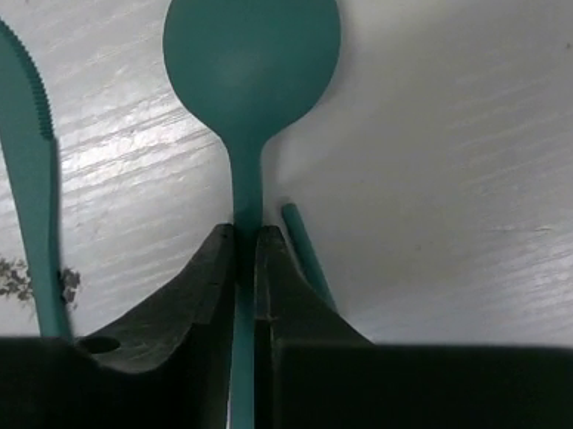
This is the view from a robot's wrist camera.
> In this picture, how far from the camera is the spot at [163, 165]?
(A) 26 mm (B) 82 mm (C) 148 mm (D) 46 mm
(C) 148 mm
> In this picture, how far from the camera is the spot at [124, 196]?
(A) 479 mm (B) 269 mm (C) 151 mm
(C) 151 mm
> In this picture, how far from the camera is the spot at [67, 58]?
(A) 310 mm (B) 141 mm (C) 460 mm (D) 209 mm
(B) 141 mm
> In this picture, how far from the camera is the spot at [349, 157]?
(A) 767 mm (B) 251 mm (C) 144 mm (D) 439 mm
(C) 144 mm
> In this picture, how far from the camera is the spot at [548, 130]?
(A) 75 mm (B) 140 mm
(B) 140 mm
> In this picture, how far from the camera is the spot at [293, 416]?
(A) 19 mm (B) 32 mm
(B) 32 mm
